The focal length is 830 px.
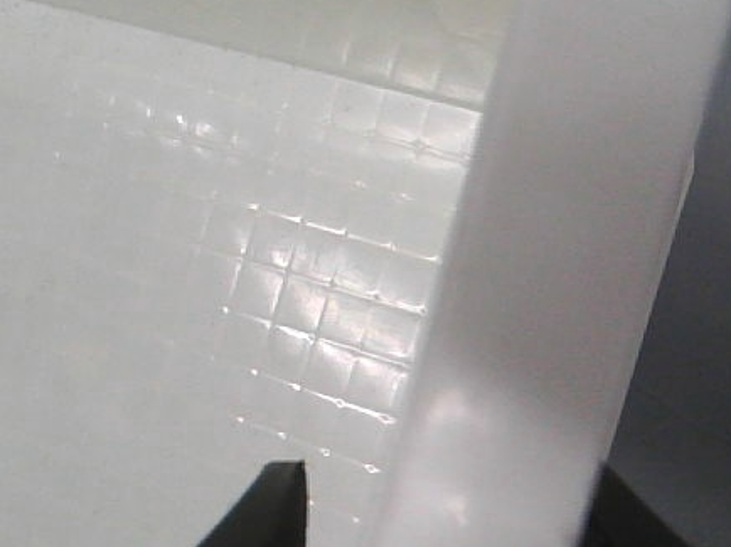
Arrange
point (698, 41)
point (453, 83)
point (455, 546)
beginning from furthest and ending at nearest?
point (453, 83) > point (455, 546) > point (698, 41)

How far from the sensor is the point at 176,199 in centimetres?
31.5

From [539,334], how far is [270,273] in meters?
0.24

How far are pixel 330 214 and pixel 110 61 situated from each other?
10.5 cm

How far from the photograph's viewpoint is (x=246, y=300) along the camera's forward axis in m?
0.30

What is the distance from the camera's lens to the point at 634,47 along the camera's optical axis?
0.07 m

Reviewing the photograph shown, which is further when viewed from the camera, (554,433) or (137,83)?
(137,83)

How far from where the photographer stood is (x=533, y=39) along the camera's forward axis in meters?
0.07

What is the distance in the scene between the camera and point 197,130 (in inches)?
12.34

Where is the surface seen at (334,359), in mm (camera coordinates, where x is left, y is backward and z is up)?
(11, -295, -30)

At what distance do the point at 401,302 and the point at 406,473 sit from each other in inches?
7.76

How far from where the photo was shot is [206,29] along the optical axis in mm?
292

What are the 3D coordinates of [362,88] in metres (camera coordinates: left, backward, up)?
(0.001, -0.289, 0.063)

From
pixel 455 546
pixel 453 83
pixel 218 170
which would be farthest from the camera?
pixel 218 170

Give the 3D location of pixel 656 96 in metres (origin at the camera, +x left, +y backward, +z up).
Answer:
(-0.025, -0.071, 0.015)

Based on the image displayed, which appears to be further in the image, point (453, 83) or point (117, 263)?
point (117, 263)

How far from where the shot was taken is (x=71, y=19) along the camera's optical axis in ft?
1.08

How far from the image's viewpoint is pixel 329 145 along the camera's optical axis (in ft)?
0.97

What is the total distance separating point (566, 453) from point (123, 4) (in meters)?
0.27

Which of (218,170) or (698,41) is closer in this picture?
(698,41)

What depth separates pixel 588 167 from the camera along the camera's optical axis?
7.2 centimetres

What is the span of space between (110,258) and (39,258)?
0.03m
